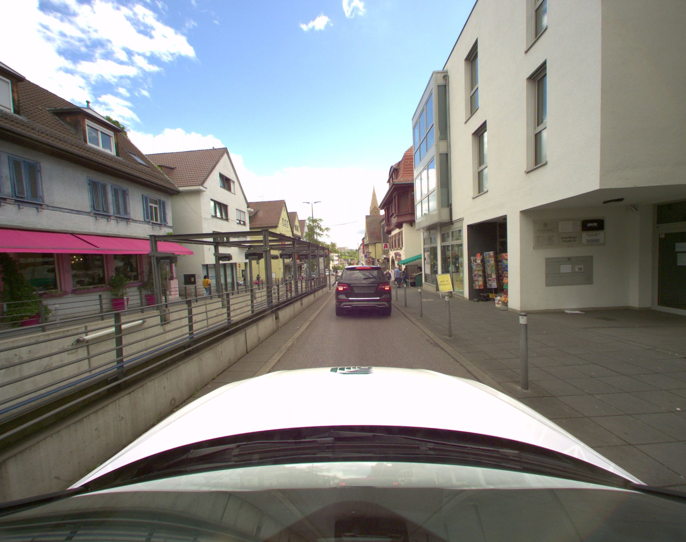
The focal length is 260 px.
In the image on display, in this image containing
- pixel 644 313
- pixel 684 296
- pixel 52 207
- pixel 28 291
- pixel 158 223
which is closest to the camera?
pixel 644 313

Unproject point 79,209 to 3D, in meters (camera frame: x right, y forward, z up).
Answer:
(-11.96, 11.44, 2.65)

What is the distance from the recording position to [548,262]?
7.34 m

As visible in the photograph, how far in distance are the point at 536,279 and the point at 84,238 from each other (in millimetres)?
17422

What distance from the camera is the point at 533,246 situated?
7346mm

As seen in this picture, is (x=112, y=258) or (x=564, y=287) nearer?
(x=564, y=287)

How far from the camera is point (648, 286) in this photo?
7.13m

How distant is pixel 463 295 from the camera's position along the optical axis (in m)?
11.2

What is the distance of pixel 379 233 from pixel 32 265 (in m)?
53.6

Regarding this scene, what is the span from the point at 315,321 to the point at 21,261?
10.9m

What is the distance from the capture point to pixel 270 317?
614cm

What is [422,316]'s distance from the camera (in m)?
8.03

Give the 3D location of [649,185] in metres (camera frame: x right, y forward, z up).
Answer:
(5.82, 4.96, 1.60)

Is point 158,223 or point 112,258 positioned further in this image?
point 158,223

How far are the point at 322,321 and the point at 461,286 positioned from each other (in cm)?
768

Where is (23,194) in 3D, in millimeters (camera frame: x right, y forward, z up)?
(-12028, 9512, 2753)

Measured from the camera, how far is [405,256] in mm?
23362

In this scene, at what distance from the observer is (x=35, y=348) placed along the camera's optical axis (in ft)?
13.1

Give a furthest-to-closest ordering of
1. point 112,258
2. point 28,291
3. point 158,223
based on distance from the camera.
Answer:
point 158,223
point 112,258
point 28,291

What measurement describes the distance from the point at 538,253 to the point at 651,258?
2.91m

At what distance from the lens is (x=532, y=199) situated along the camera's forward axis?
6.73 metres

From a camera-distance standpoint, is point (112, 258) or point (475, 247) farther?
point (112, 258)

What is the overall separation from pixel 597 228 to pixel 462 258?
4331 millimetres
